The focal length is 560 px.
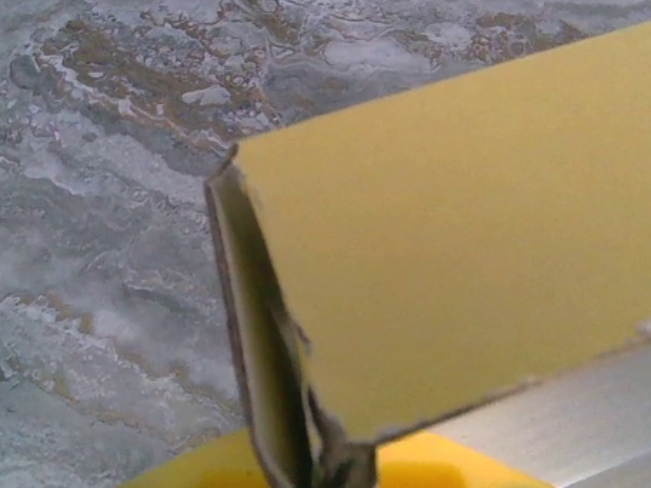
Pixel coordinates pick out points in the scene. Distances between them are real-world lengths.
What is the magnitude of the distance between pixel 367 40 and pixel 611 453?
0.157m

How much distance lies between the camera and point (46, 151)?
18.7 cm

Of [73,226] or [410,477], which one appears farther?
[73,226]

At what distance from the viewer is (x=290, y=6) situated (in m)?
0.212

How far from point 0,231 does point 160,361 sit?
68 mm

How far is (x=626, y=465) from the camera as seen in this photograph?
15.5 cm

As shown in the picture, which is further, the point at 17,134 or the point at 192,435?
the point at 17,134

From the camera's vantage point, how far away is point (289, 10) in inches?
8.31

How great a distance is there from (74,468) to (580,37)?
0.741ft

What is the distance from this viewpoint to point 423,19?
0.697 feet

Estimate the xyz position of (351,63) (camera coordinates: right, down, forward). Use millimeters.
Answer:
(10, -66, 204)

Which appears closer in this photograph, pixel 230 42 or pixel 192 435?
pixel 192 435

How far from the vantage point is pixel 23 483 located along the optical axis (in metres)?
0.152

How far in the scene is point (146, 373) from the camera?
6.45 inches

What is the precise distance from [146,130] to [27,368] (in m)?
0.085

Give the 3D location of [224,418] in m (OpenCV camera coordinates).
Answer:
(-0.029, 0.050, 0.161)

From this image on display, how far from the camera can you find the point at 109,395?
0.161m
